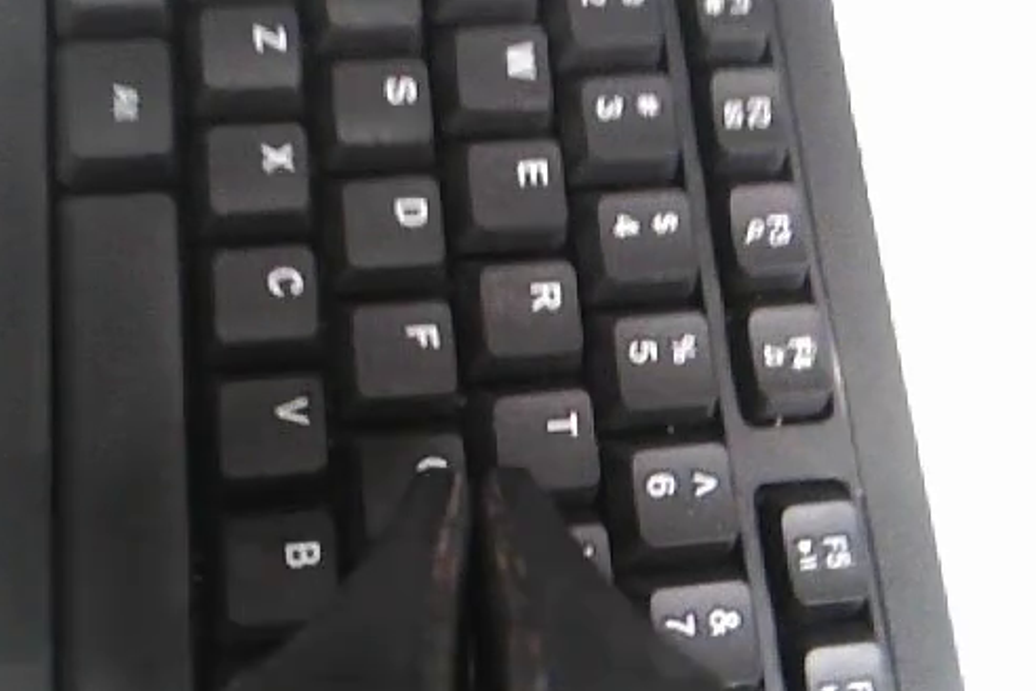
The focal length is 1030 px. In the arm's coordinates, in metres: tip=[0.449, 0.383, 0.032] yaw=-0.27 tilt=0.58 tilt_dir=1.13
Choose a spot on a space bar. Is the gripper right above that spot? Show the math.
Space bar: at (123, 681)
Where the gripper would land: (452, 588)
Error right in the picture ≈ -0.042 m
Error up in the picture ≈ -0.012 m
Picture right, in the arm's axes = (cos(yaw), sin(yaw)) = (cos(-0.27), sin(-0.27)) = (0.964, -0.267)
Picture up, in the arm's axes = (-sin(yaw), cos(yaw)) = (0.267, 0.964)
Move = error right × picture right + error up × picture up = -0.042 × (0.964, -0.267) + (-0.012) × (0.267, 0.964) = (-0.044, 0.000) m
New position = tip + move = (0.449, 0.383) + (-0.044, 0.000) = (0.405, 0.383) m
Length of the move = √((-0.044)² + 0.000²) = 0.044 m
Lined up (within 0.02 m)? 0.044 ≥ 0.02, so no
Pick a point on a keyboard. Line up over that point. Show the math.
Keyboard: at (363, 165)
Where the gripper would land: (452, 588)
Error right in the picture ≈ -0.015 m
Error up in the picture ≈ 0.060 m
Picture right, in the arm's axes = (cos(yaw), sin(yaw)) = (cos(-0.27), sin(-0.27)) = (0.964, -0.267)
Picture up, in the arm's axes = (-sin(yaw), cos(yaw)) = (0.267, 0.964)
Move = error right × picture right + error up × picture up = -0.015 × (0.964, -0.267) + 0.060 × (0.267, 0.964) = (0.002, 0.062) m
New position = tip + move = (0.449, 0.383) + (0.002, 0.062) = (0.451, 0.445) m
Length of the move = √(0.002² + 0.062²) = 0.062 m
Already lined up (within 0.02 m)? 0.062 ≥ 0.02, so no
